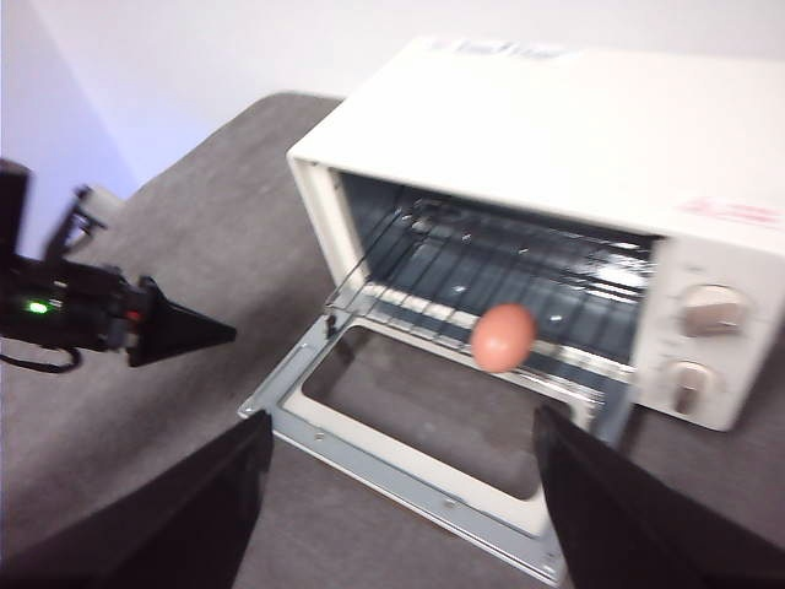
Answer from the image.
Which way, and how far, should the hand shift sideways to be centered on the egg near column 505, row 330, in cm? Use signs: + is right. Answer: 8.0
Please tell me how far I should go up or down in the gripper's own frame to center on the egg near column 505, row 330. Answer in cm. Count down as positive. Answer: 11.0
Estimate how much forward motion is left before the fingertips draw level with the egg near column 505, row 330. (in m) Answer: 0.284
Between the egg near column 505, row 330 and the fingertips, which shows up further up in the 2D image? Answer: the egg near column 505, row 330
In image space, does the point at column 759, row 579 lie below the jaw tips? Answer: yes
